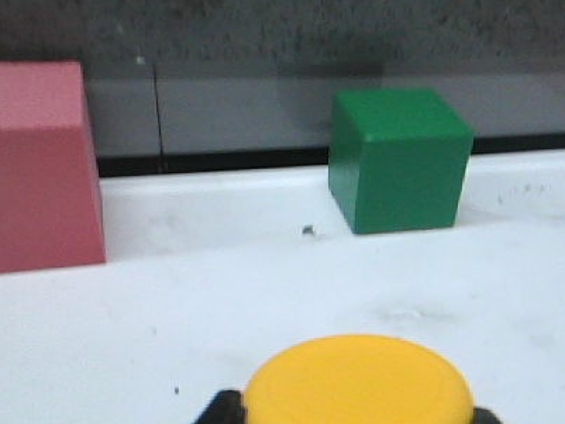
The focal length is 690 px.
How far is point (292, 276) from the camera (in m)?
0.28
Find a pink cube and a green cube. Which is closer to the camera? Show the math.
Pink cube: at (3, 183), depth ≈ 23.7 cm
Green cube: at (402, 144), depth ≈ 28.1 cm
Compare the depths: 23.7 < 28.1
Answer: pink cube
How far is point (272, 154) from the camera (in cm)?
34.5
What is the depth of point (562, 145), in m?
0.40
